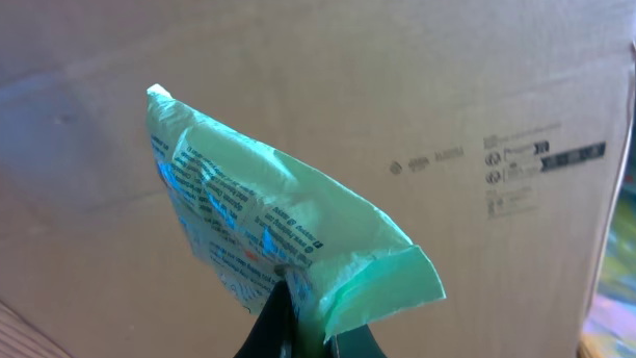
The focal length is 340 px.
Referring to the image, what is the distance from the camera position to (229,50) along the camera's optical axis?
11.33 inches

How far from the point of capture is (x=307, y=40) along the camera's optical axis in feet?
0.915

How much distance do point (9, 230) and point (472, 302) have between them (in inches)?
22.80

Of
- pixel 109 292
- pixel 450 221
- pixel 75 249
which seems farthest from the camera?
pixel 109 292

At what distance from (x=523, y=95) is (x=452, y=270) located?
0.224 metres

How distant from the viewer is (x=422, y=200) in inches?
14.26

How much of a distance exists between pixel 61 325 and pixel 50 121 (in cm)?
31.7

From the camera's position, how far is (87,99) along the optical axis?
0.309 meters

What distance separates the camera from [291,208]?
0.082m

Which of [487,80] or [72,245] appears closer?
[487,80]

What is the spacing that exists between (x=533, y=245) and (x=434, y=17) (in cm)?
29.0

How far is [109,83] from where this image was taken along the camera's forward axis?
302 millimetres

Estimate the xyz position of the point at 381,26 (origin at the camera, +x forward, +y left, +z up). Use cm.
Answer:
(27.1, -5.2, 12.3)

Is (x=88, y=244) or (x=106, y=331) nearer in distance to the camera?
(x=88, y=244)

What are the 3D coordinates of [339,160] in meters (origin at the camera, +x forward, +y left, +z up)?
(0.337, -0.021, 0.018)

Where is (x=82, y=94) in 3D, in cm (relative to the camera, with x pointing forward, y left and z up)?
(30.7, 21.9, 7.9)

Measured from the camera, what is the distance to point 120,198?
0.368 metres

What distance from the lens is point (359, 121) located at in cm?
31.5

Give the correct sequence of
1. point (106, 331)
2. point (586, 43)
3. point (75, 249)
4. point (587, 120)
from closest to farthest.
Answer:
point (586, 43), point (587, 120), point (75, 249), point (106, 331)

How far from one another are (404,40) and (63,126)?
0.329 metres

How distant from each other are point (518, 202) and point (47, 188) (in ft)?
1.668

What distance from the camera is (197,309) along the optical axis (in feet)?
1.541

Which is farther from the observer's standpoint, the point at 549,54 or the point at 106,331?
the point at 106,331
